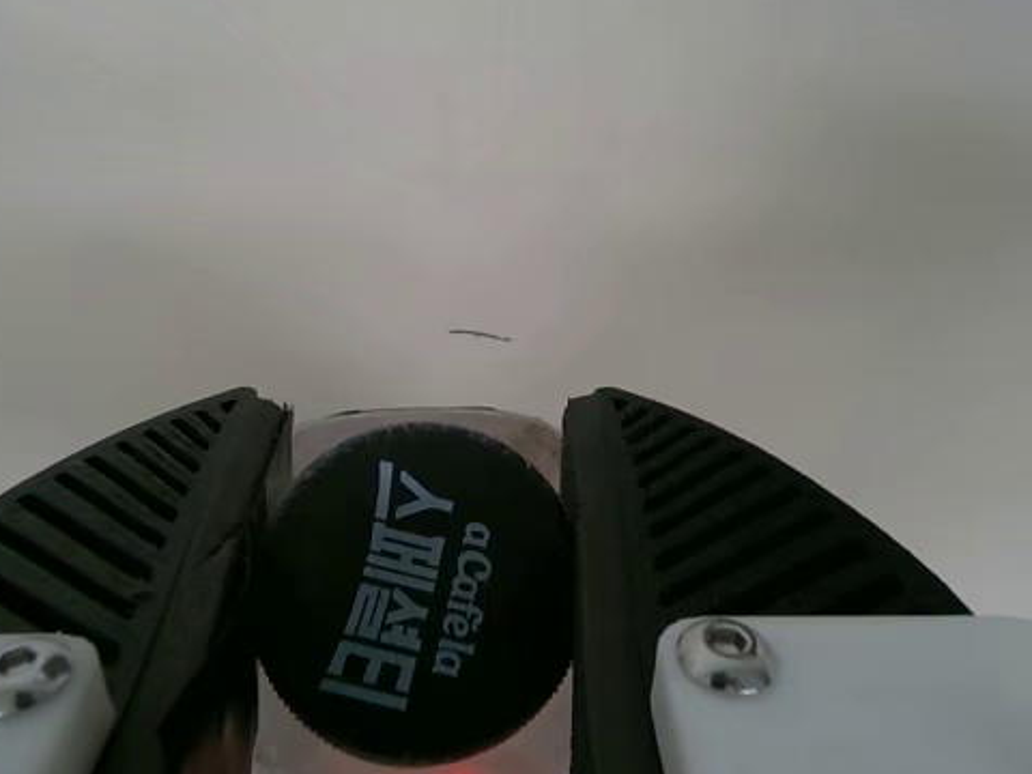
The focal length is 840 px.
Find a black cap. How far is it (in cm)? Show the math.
Location: (420, 553)
Edges: (416, 424), (416, 764)
Size in pixels = 764 - 424 = 340 px
Real size ~ 3.9 cm
Distance from the camera = focal length * real size / size in pixels = 840 * 3.9 / 340 = 9.6 cm
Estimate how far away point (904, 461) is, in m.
0.319
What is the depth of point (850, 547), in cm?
8.7
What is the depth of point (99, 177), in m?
0.320
